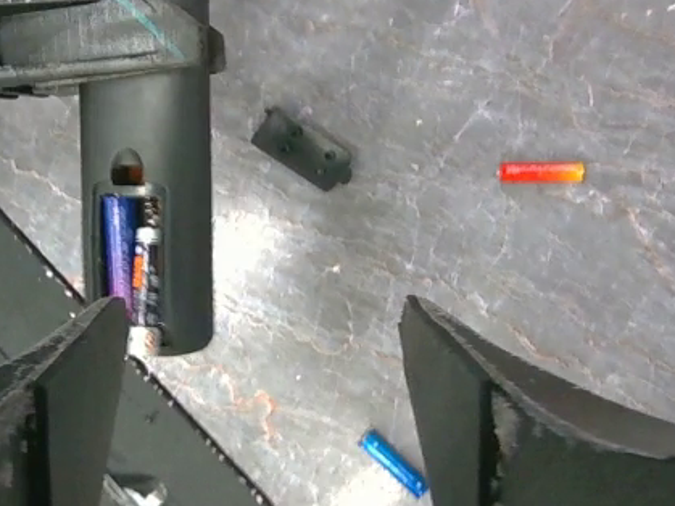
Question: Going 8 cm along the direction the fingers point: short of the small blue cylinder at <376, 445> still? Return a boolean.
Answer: False

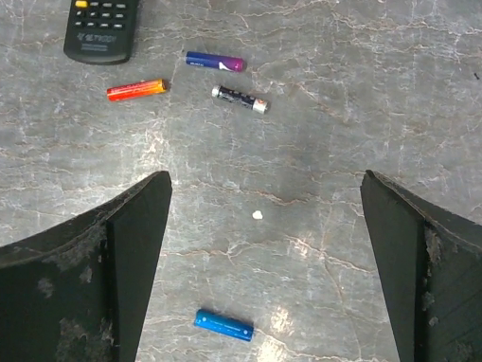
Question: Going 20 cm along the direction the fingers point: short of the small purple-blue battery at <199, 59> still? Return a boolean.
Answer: False

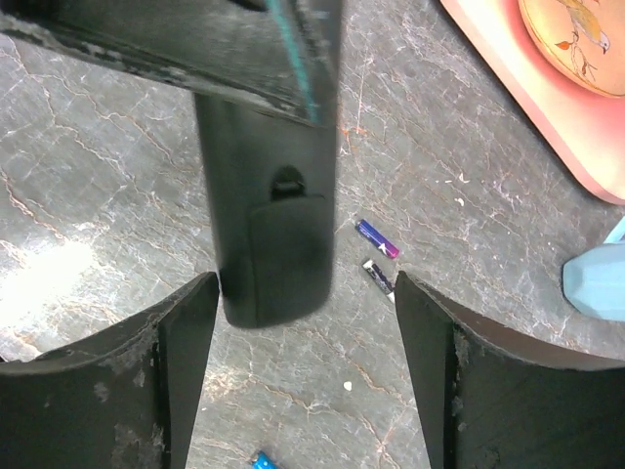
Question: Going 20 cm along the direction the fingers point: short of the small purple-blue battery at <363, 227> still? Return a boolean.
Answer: False

